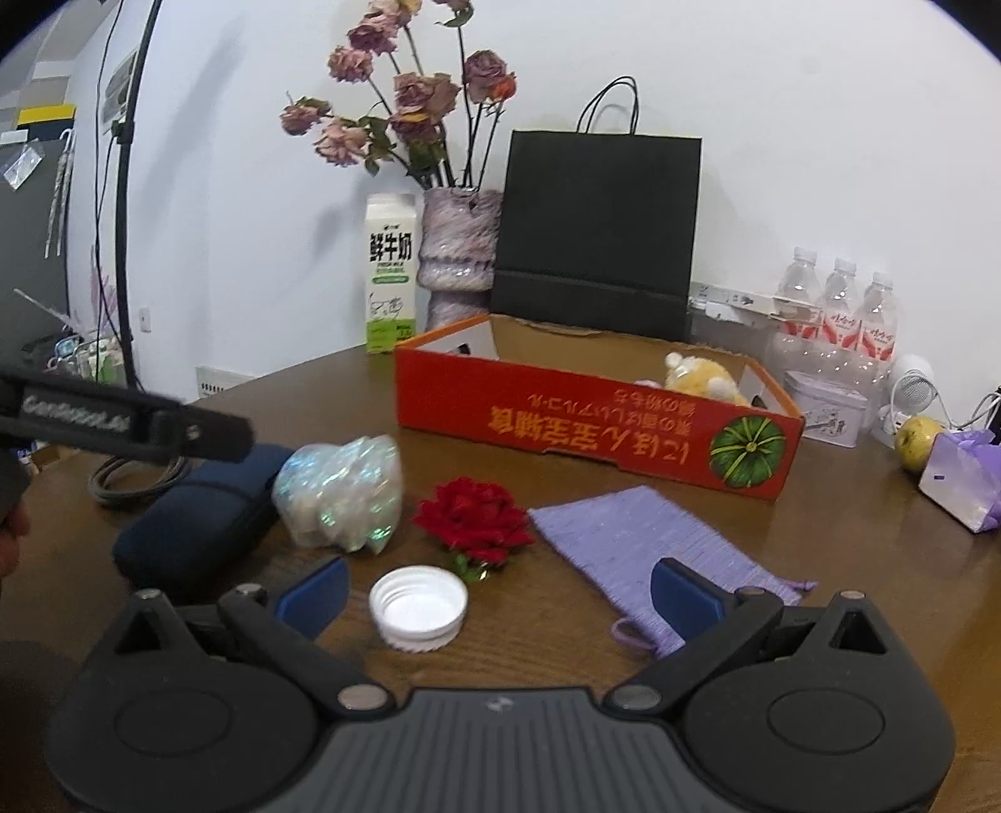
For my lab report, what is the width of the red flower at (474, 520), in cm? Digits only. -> 5.3
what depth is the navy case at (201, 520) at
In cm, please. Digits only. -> 20.6
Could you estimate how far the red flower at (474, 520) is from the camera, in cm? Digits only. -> 23.0
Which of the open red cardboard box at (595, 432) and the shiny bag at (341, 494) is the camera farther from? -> open red cardboard box
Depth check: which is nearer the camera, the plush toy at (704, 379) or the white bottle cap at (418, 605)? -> white bottle cap
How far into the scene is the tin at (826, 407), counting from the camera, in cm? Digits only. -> 44.5
